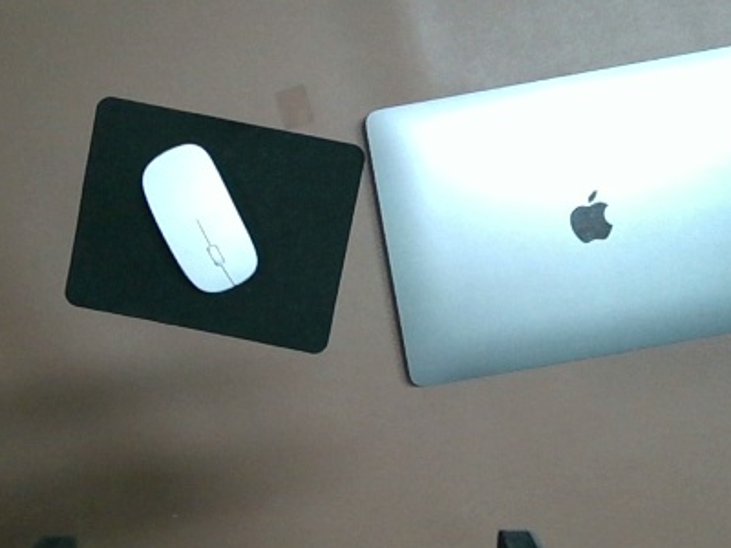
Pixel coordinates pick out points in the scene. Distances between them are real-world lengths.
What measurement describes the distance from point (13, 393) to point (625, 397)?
0.48m

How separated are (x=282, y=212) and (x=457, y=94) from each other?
158 mm

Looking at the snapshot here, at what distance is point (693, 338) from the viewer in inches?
21.36

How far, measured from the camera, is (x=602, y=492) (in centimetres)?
55.8

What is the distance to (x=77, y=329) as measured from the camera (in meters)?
0.54

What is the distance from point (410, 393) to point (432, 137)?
0.20m

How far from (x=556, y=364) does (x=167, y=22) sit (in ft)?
1.28

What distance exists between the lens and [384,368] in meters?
0.55

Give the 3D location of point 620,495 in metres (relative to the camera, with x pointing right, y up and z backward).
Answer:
(0.199, -0.174, -0.558)

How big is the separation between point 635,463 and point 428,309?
0.20 metres

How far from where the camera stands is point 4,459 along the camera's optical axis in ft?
1.79

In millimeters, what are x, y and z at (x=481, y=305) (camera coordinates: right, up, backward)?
(86, -24, -537)

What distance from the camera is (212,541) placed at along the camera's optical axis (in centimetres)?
55.5

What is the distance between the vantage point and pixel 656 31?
0.53 m

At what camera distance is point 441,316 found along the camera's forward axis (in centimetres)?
53.7

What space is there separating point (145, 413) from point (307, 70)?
292 millimetres

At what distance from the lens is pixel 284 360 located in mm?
544

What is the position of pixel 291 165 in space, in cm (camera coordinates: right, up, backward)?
(-5.6, 8.2, -53.2)
